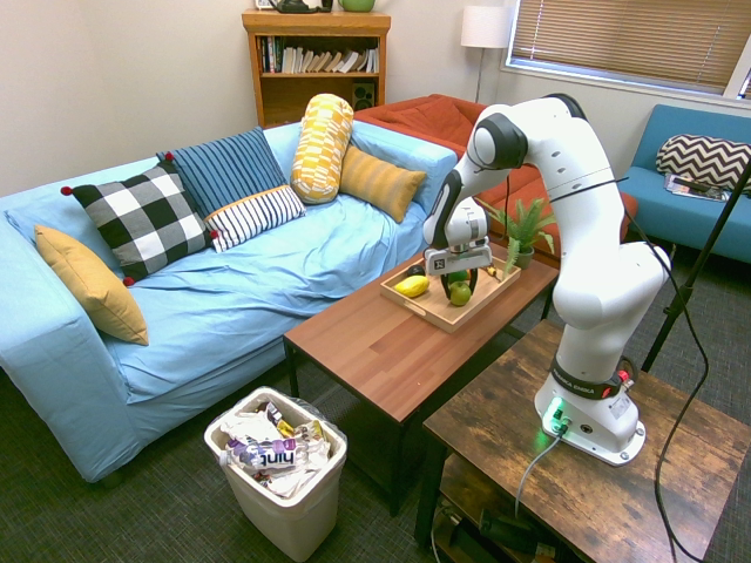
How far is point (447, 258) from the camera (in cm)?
137.9
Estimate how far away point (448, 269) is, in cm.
139.2
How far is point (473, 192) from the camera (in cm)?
108.1
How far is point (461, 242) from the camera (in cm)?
122.5
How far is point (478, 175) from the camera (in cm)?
104.7
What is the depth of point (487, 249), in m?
1.372
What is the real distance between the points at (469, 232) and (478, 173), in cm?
20.7
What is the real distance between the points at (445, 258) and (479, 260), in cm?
10.5
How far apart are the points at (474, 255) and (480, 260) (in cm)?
2.7
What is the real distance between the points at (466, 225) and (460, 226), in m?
0.017
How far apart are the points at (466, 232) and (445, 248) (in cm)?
6.7
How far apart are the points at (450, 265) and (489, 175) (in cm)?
40.0
